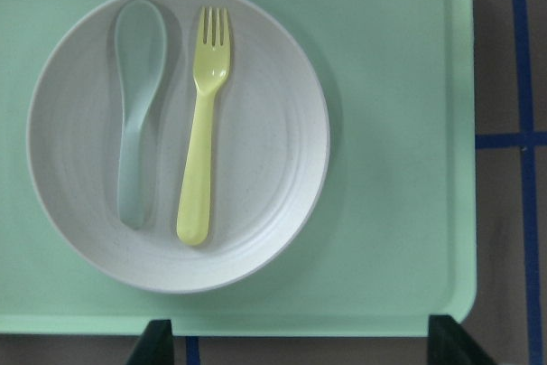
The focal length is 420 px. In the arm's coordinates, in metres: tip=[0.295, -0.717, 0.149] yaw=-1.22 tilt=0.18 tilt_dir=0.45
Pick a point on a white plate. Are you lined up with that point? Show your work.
White plate: pixel (271, 120)
Where the gripper would land: (289, 272)
Gap right in the picture ≈ -0.010 m
Gap up in the picture ≈ 0.106 m
Picture right, in the arm's axes = (cos(yaw), sin(yaw)) = (cos(-1.22), sin(-1.22)) = (0.344, -0.939)
Picture up, in the arm's axes = (-sin(yaw), cos(yaw)) = (0.939, 0.344)
Move = gap right × picture right + gap up × picture up = -0.010 × (0.344, -0.939) + 0.106 × (0.939, 0.344) = (0.096, 0.046) m
Goal = tip + move = (0.295, -0.717) + (0.096, 0.046) = (0.391, -0.671) m
Distance to move = √(0.096² + 0.046²) = 0.106 m
Lined up (within 0.02 m)? 0.106 ≥ 0.02, so no
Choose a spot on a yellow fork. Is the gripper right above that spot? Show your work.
Yellow fork: pixel (211, 68)
Where the gripper would land: (289, 272)
Gap right in the picture ≈ -0.049 m
Gap up in the picture ≈ 0.142 m
Picture right, in the arm's axes = (cos(yaw), sin(yaw)) = (cos(-1.22), sin(-1.22)) = (0.344, -0.939)
Picture up, in the arm's axes = (-sin(yaw), cos(yaw)) = (0.939, 0.344)
Move = gap right × picture right + gap up × picture up = -0.049 × (0.344, -0.939) + 0.142 × (0.939, 0.344) = (0.116, 0.095) m
Goal = tip + move = (0.295, -0.717) + (0.116, 0.095) = (0.411, -0.622) m
Distance to move = √(0.116² + 0.095²) = 0.150 m
Lined up (within 0.02 m)? 0.150 ≥ 0.02, so no
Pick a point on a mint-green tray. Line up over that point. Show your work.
Mint-green tray: pixel (382, 257)
Where the gripper would land: (289, 272)
Gap right in the picture ≈ 0.065 m
Gap up in the picture ≈ 0.008 m
Picture right, in the arm's axes = (cos(yaw), sin(yaw)) = (cos(-1.22), sin(-1.22)) = (0.344, -0.939)
Picture up, in the arm's axes = (-sin(yaw), cos(yaw)) = (0.939, 0.344)
Move = gap right × picture right + gap up × picture up = 0.065 × (0.344, -0.939) + 0.008 × (0.939, 0.344) = (0.030, -0.058) m
Goal = tip + move = (0.295, -0.717) + (0.030, -0.058) = (0.325, -0.775) m
Distance to move = √(0.030² + (-0.058)²) = 0.065 m
Lined up before the move (within 0.02 m)? 0.065 ≥ 0.02, so no
